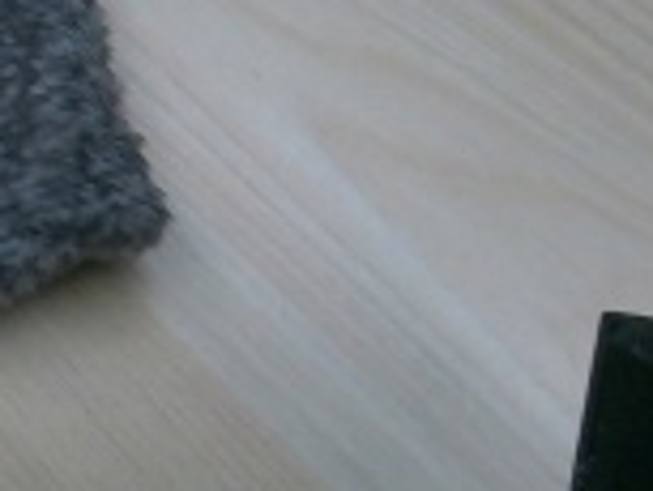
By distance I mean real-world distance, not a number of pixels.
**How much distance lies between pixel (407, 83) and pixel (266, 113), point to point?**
roughly 1.2 inches

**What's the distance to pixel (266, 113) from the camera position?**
roughly 7.4 inches

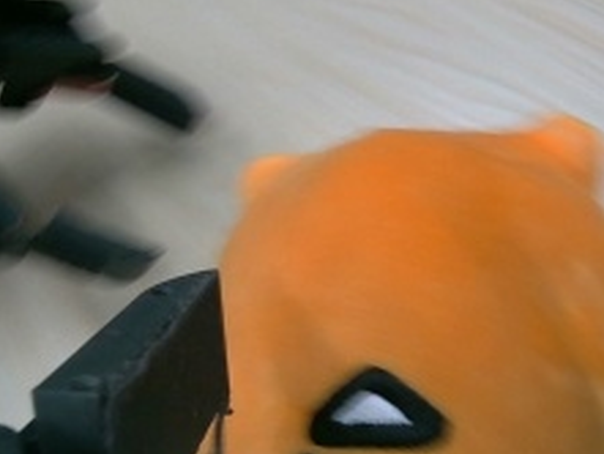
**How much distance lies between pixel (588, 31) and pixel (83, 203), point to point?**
roughly 10.0 inches

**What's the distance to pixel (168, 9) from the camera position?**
roughly 14.5 inches

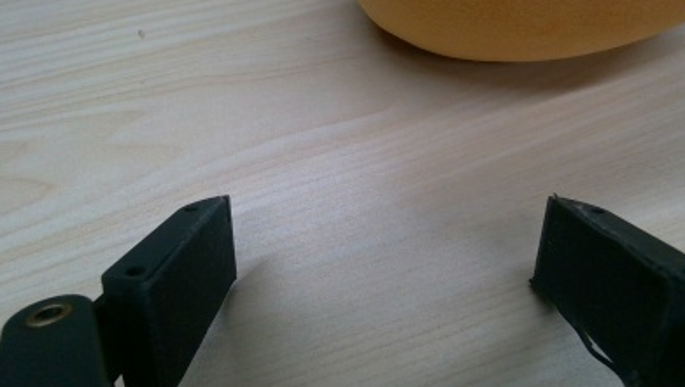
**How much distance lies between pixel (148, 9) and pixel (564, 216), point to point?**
roughly 7.2 inches

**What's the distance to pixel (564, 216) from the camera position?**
roughly 3.2 inches

